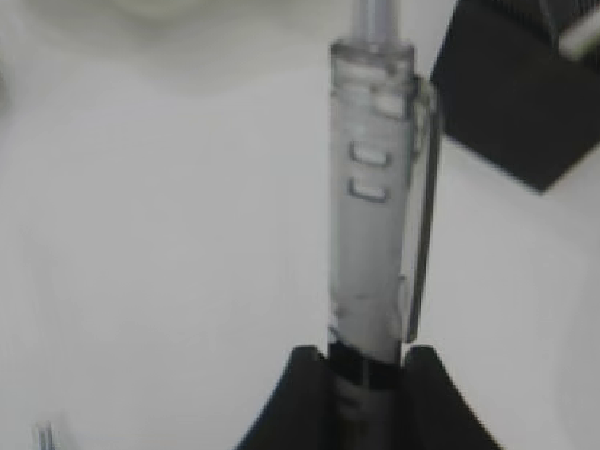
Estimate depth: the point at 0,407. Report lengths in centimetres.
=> About 31.4 centimetres
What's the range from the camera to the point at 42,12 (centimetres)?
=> About 35.1 centimetres
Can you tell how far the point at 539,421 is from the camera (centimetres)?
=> About 30.8 centimetres
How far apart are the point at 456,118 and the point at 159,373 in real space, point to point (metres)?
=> About 0.171 metres
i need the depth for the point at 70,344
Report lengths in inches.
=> About 12.6 inches
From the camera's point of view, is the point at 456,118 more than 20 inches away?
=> Nope
